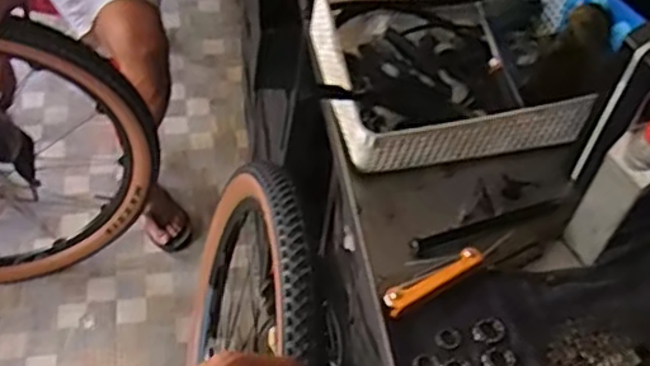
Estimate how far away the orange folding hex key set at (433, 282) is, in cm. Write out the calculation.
Opposite edges: (385, 308), (480, 251)
Physical size ≈ 10.8 cm
Size in the image = sqrt((480 - 385)^2 + (308 - 251)^2) = 111 px
Focal length ≈ 730 px
Depth = focal length * physical size / size in the image = 730 * 10.8 / 111 = 71.0 cm
